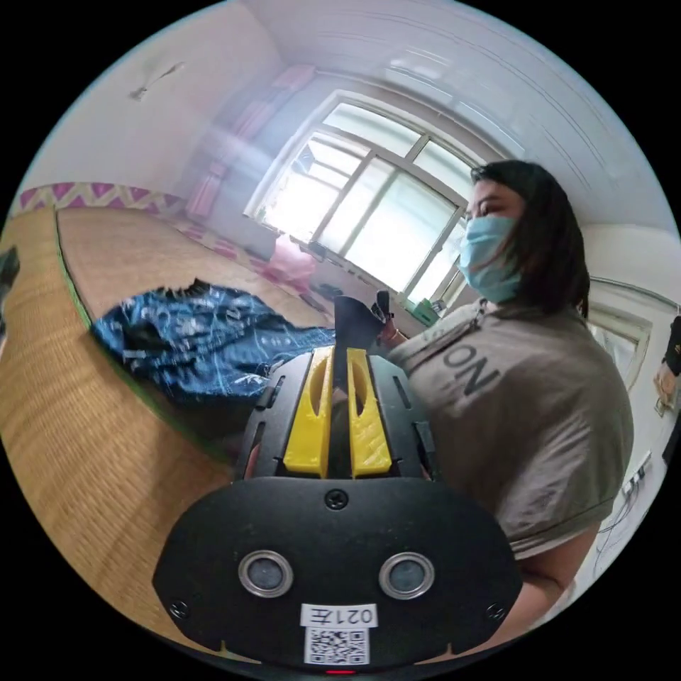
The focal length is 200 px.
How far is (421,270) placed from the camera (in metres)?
1.964

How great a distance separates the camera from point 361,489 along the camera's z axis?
0.049 m

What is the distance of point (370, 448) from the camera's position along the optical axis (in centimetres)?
6.8

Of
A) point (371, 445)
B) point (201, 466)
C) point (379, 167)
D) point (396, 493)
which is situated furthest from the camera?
point (379, 167)

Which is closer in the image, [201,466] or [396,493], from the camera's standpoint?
[396,493]

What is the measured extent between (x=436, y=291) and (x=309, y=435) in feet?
7.629

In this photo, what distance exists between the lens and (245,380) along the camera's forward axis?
1.497ft

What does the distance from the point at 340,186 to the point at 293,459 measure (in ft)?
8.018

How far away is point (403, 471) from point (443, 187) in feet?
8.476

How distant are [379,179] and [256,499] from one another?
97.97 inches

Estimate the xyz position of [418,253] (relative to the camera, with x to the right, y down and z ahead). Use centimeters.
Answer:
(83.7, -101.2, 194.1)

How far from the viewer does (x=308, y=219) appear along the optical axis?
6.300 feet

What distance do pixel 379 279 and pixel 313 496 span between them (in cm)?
220.9

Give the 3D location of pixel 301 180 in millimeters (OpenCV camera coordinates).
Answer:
(-448, -1852, 1750)

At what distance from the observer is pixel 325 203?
1840 millimetres

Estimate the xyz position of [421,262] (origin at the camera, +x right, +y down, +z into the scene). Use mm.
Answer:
(863, -907, 1949)

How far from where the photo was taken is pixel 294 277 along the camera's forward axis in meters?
1.538

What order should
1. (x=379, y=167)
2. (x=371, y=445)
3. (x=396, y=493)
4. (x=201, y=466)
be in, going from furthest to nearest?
(x=379, y=167) → (x=201, y=466) → (x=371, y=445) → (x=396, y=493)

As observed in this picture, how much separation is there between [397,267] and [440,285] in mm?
517

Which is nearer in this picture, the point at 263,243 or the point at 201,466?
the point at 201,466

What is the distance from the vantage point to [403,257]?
1.973 metres

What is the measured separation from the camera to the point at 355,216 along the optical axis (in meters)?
1.859

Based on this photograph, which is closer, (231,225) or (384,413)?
(384,413)
